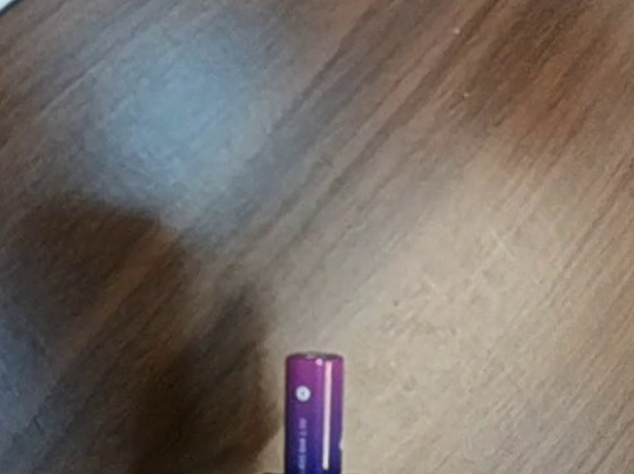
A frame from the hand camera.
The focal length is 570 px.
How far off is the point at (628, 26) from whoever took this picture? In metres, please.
0.148 metres
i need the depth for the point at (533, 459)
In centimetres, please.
14.2 centimetres
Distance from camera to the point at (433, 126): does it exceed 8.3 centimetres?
yes
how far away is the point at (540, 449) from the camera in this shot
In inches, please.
5.6 inches
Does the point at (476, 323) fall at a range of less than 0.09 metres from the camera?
no
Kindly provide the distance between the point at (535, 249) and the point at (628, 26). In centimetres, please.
7.9 centimetres
